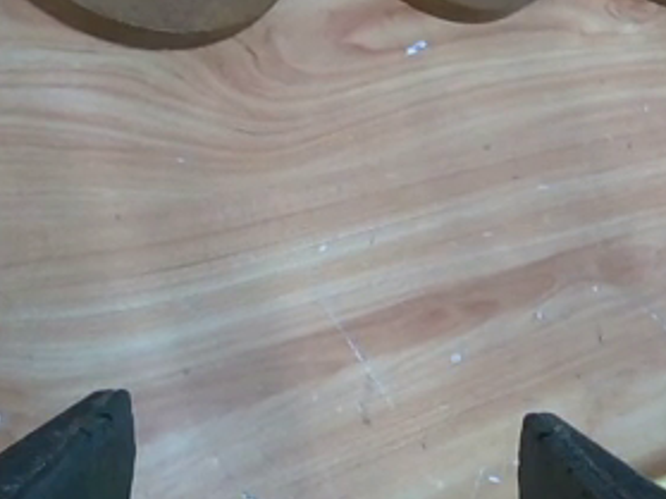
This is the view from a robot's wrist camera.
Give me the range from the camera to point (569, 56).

It's 0.350m away.

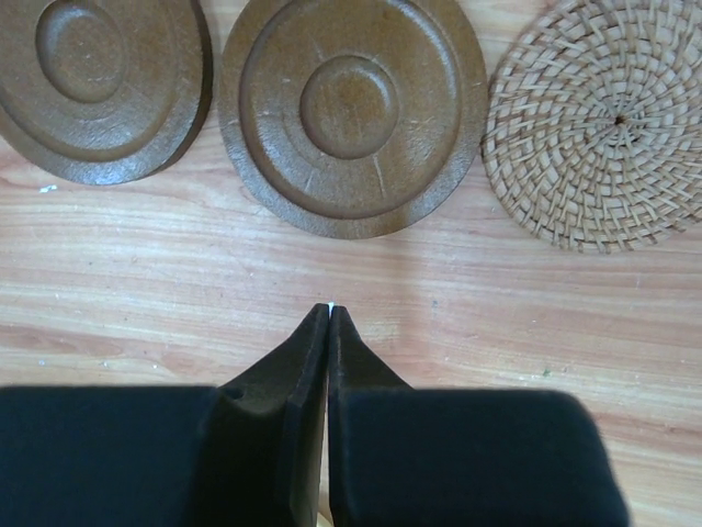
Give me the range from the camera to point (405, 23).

It's 0.161m away.

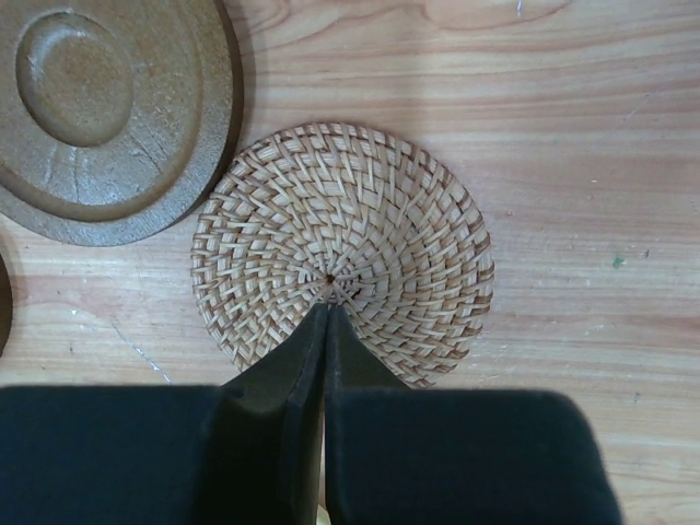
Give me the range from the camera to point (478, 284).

It's 0.149m away.

